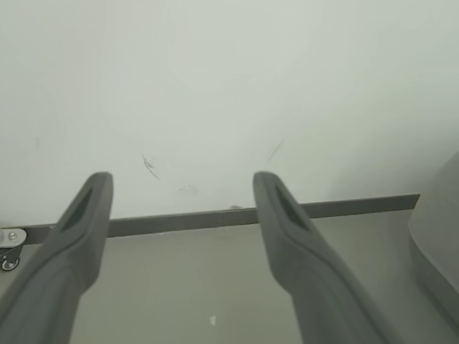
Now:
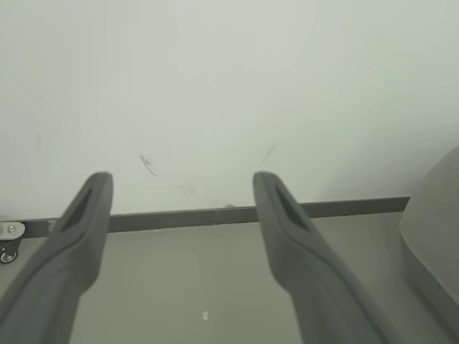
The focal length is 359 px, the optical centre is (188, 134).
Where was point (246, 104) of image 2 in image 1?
[248, 104]
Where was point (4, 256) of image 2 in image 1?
[6, 264]
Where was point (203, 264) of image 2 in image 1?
[208, 268]
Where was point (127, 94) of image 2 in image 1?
[127, 96]
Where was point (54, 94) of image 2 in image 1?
[52, 98]
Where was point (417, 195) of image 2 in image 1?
[427, 192]
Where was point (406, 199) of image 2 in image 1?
[416, 197]
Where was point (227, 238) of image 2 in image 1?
[232, 240]
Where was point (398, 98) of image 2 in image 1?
[404, 94]
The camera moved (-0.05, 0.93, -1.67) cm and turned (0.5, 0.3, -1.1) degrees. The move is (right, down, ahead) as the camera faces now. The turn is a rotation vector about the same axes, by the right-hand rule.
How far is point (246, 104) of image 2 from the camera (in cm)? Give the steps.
Same point in image 1: (248, 104)
Lens distortion: small
Corrected for the turn = (248, 104) rotated by (-0.5, -0.3, 1.1) degrees = (247, 108)
Parallax in y = 108 − 104 = 4 px, too small to triangulate
Depth ≈ 69.9 cm
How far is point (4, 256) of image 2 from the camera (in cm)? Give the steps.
Same point in image 1: (6, 264)
Lens distortion: small
Corrected for the turn = (6, 264) rotated by (-0.5, -0.3, 1.1) degrees = (1, 264)
Parallax in y = 264 − 256 = 8 px, too small to triangulate
Depth ≈ 69.6 cm
